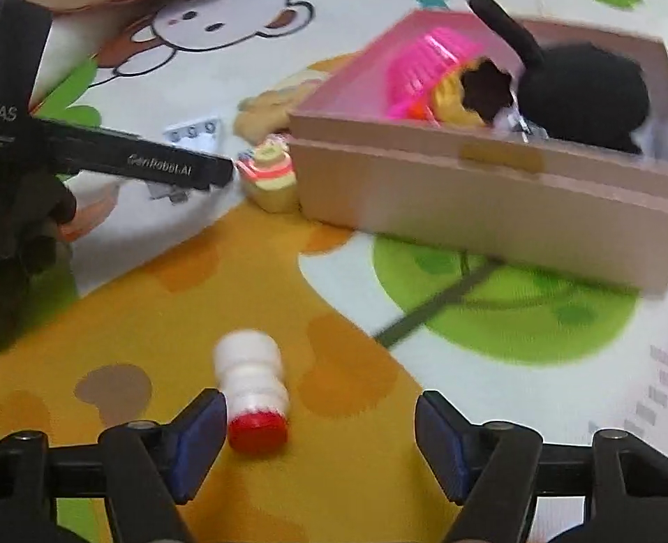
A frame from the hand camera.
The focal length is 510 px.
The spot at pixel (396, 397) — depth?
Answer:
Looking through the camera, the spot at pixel (396, 397) is about 7.7 inches away.
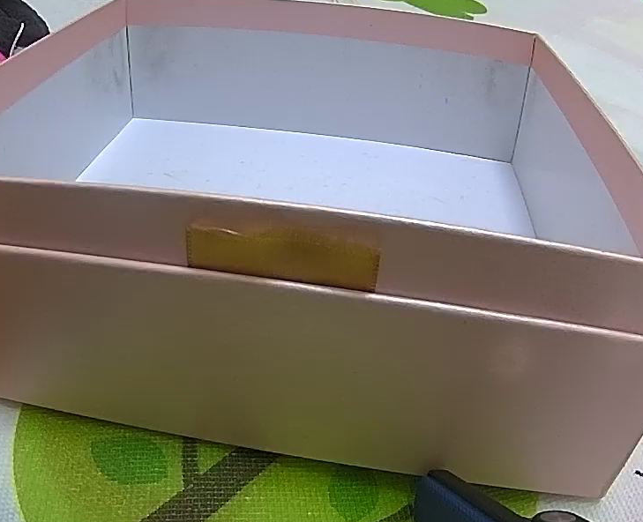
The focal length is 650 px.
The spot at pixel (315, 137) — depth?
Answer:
Looking through the camera, the spot at pixel (315, 137) is about 12.1 inches away.
